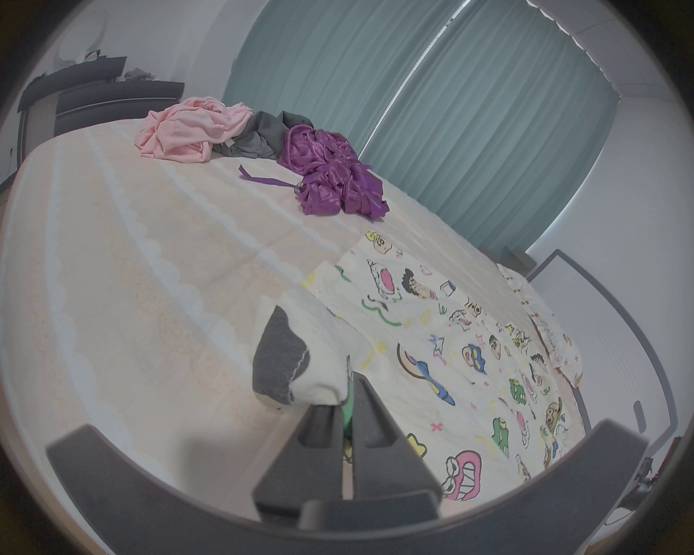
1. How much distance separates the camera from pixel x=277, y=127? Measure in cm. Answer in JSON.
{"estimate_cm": 33.2}
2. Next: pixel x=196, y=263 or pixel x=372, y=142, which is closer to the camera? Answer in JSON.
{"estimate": "pixel x=196, y=263"}
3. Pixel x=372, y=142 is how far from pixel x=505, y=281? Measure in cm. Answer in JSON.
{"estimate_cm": 130.1}
